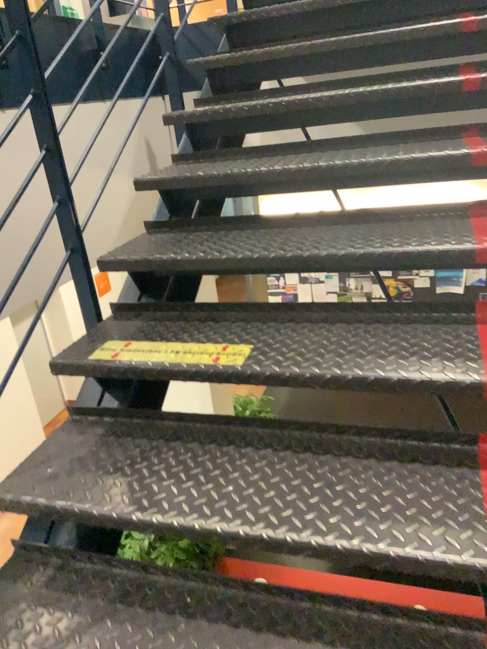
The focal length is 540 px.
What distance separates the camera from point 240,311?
1.48m

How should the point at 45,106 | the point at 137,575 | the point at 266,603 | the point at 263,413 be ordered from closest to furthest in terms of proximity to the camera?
the point at 266,603, the point at 137,575, the point at 263,413, the point at 45,106

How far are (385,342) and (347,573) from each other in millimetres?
500

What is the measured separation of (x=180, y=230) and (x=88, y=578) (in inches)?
38.2

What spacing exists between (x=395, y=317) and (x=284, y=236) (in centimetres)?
39

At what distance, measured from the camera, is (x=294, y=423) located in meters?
1.23

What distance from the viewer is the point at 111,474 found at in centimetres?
117

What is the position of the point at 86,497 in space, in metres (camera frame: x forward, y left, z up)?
(1.11, 0.32, -0.37)

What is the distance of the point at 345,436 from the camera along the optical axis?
1179 mm

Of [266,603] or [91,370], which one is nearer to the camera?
[266,603]

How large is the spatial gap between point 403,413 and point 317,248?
0.48 meters

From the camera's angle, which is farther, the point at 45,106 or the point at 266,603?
the point at 45,106

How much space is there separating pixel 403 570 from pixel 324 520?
0.49 ft

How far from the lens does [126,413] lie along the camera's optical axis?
4.71ft

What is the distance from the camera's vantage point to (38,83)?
138 centimetres

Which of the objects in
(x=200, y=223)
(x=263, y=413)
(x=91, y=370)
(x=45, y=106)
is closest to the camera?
(x=263, y=413)

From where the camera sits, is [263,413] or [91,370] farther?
[91,370]

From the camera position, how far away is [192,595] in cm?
106

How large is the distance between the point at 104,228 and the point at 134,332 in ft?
6.82

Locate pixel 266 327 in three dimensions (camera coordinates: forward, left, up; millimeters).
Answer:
(1371, -61, -24)

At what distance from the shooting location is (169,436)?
1287 millimetres

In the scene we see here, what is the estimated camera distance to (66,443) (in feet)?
4.31

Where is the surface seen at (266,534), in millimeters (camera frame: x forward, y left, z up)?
(952, -42, -382)
